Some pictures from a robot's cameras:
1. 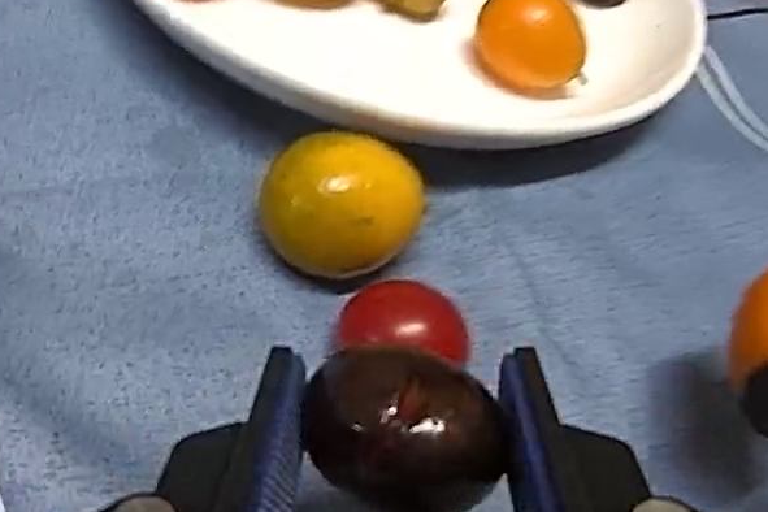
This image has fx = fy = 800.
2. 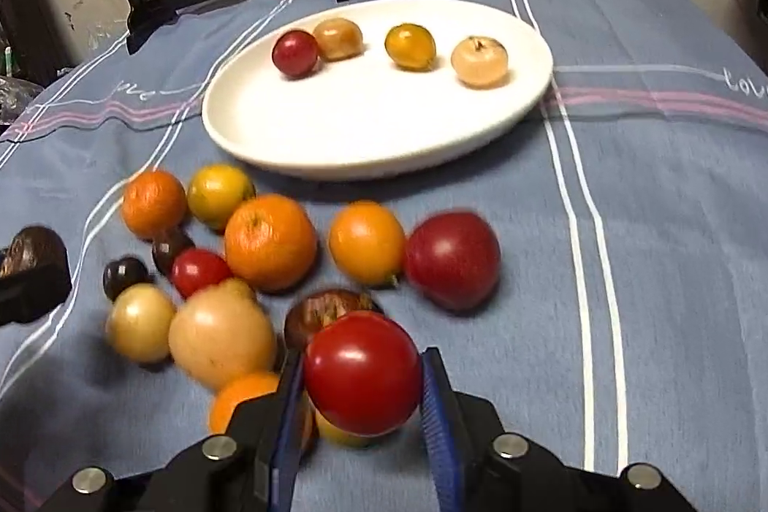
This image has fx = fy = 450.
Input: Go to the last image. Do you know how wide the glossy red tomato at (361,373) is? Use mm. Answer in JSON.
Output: {"result_mm": 29}
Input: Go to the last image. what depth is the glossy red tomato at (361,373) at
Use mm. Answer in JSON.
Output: {"result_mm": 103}
